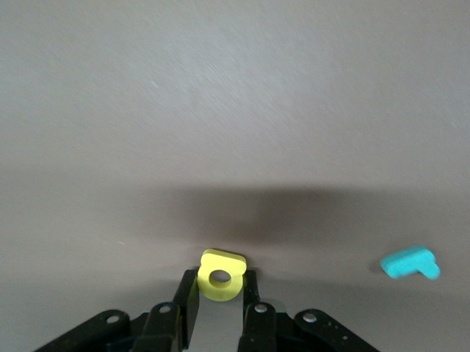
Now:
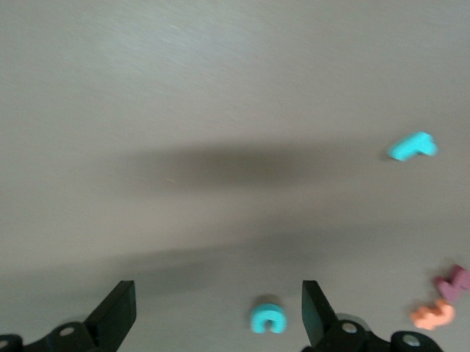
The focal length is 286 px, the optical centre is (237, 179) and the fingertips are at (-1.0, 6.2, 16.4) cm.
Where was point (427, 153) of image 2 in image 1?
[426, 275]
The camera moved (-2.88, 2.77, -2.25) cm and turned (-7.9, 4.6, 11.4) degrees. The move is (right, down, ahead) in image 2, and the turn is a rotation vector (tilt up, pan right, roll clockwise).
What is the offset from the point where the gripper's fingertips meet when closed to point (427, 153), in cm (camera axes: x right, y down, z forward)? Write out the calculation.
Same point in image 1: (426, 275)
Lens distortion: small
Without the rotation = (426, 275) rotated by (7.9, -4.6, -11.4) degrees = (400, 196)
Disparity in y = 196 - 153 = 43 px
Pixels from centre = 196 - 179 = 17 px
Depth = (focal length × move down - pixels from centre × move ahead) / disparity = (286 × 2.77 - 17 × (-2.25)) / 43 = (792.22 - (-38.25)) / 43 = 830.47 / 43 = 19.3 cm
Right of the camera ≈ 13.0 cm
Down from the camera ≈ -1.7 cm
From the fingertips = (right, down, depth) - fingertips = (13.0, -1.7, 19.3) - (-1.0, 6.2, 16.4) = (14.0, -7.9, 2.9) cm
Between the fingers? no
